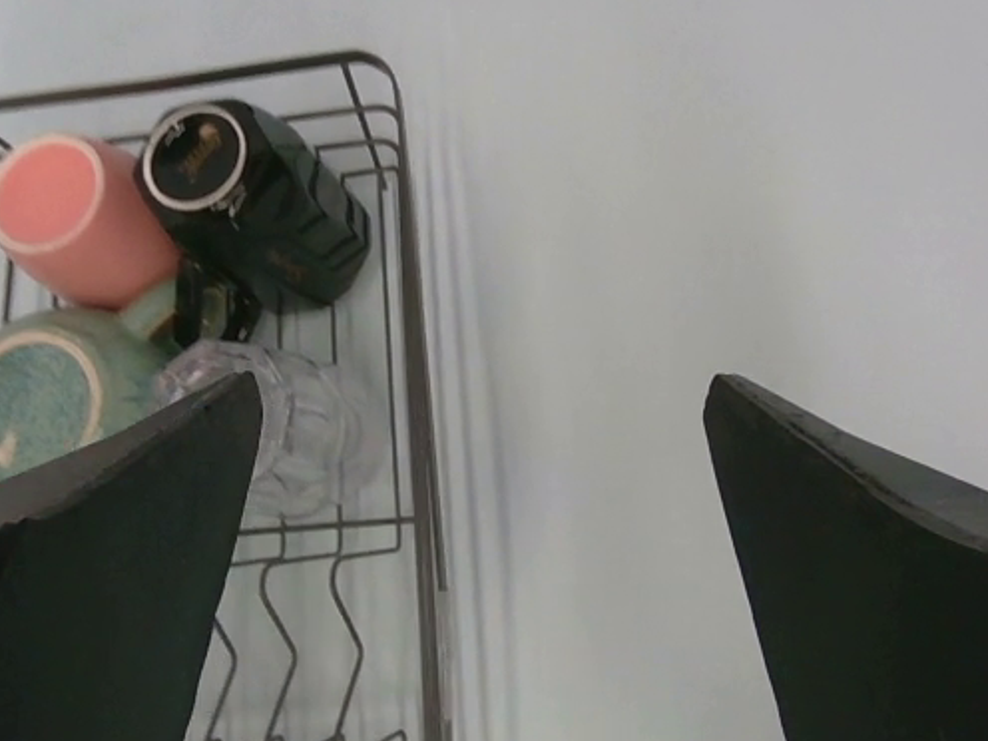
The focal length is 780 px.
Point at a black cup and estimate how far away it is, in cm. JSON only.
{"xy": [232, 182], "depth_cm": 31.5}
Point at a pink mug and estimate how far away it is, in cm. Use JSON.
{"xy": [68, 216], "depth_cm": 33.4}
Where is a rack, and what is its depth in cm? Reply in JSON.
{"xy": [325, 670], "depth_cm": 39.0}
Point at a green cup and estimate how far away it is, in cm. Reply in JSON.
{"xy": [54, 381], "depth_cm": 33.6}
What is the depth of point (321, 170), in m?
0.366
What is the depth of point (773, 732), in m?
0.360
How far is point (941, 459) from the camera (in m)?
0.380
